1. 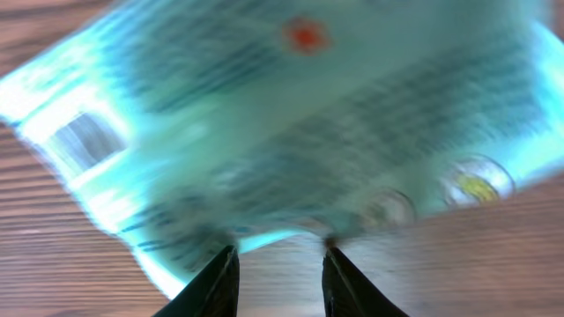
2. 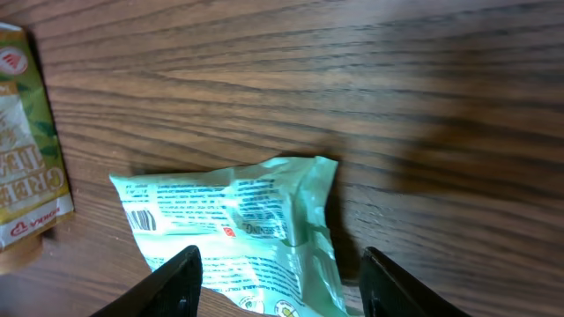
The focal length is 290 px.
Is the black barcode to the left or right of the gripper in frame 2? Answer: Left
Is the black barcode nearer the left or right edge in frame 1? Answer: Left
